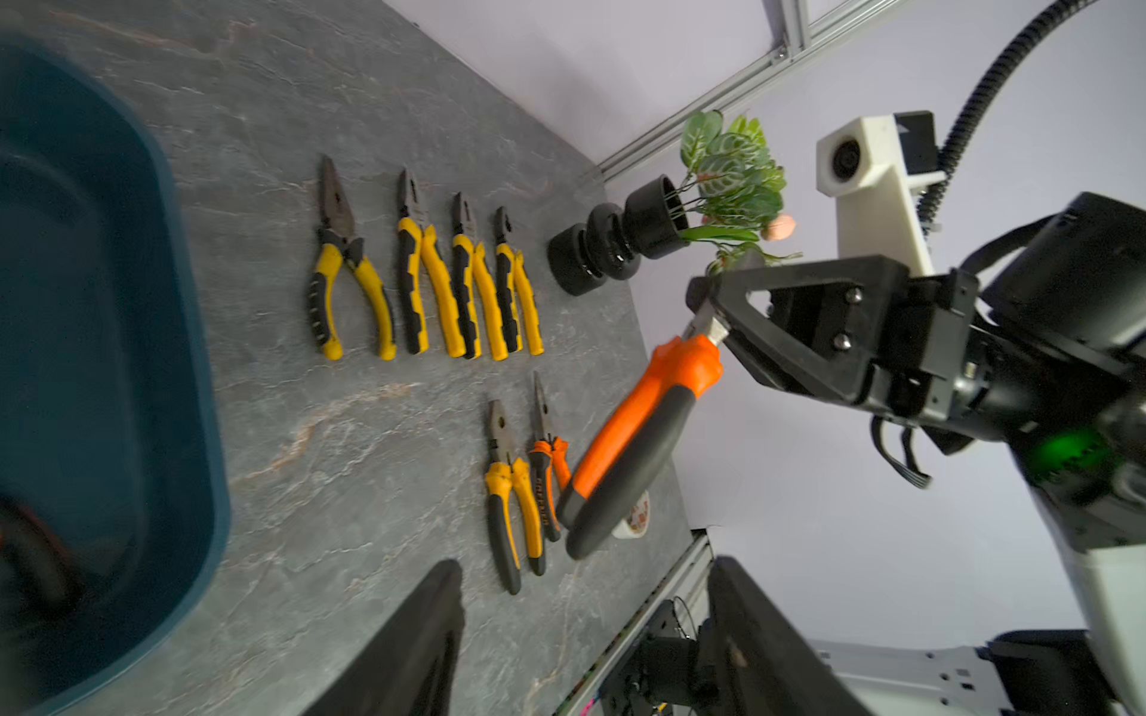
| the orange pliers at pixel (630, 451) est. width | 1.2 inches |
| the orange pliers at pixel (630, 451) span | 4.5 inches |
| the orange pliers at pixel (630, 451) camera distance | 6.6 inches |
